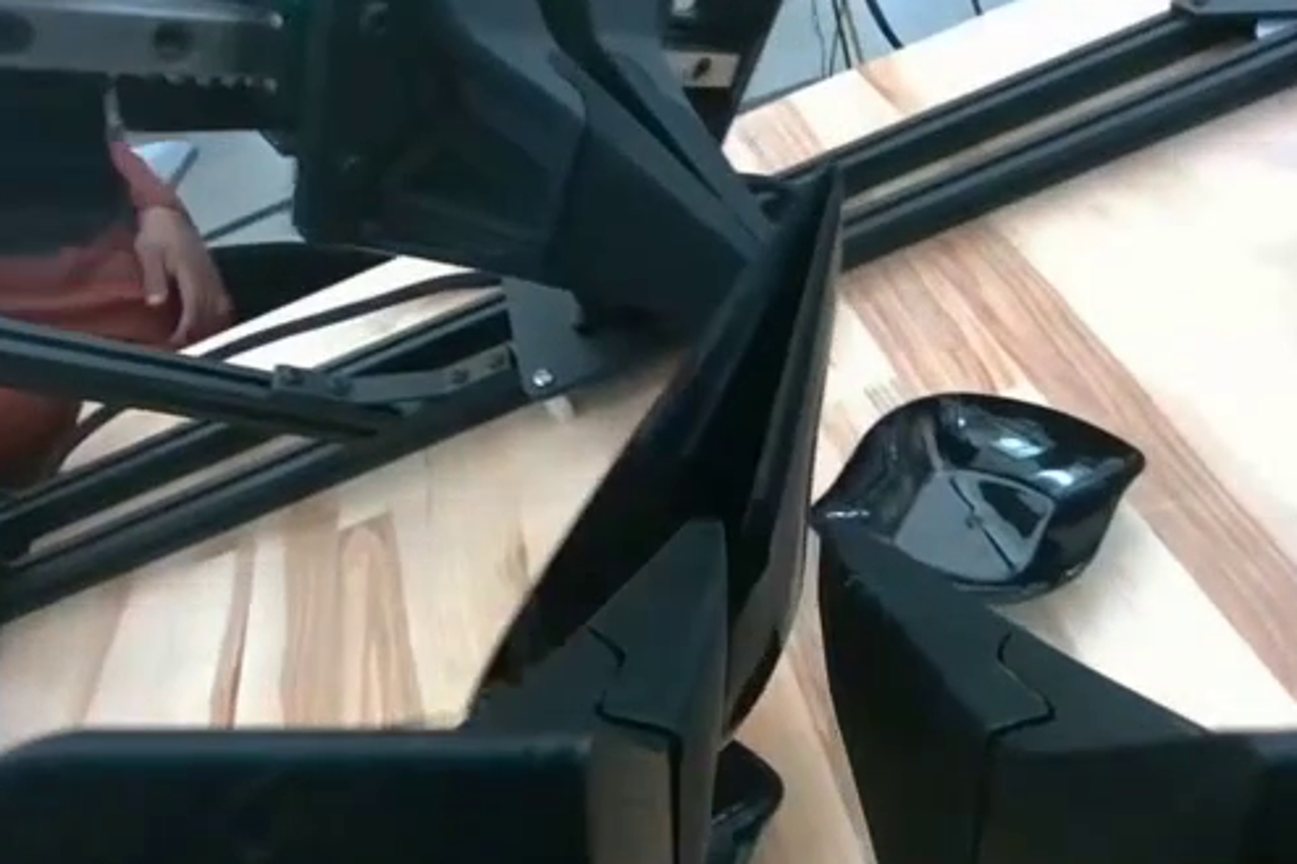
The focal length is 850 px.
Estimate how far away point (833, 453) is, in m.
0.350
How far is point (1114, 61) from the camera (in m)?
0.439
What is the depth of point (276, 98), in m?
0.138
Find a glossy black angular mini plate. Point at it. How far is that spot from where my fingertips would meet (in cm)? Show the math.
Where the fingertips would meet: pixel (775, 553), depth: about 10.9 cm
Glossy black angular mini plate: pixel (985, 481), depth: about 29.9 cm
Ahead = object depth - fingertip depth = 29.9 - 10.9 = 19.0 cm
Right of the fingertips: about 9.3 cm
Down from the fingertips: about 0.7 cm
Distance = sqrt(ahead^2 + right^2 + down^2) = sqrt(19.0^2 + 9.3^2 + 0.7^2) = 21.2 cm
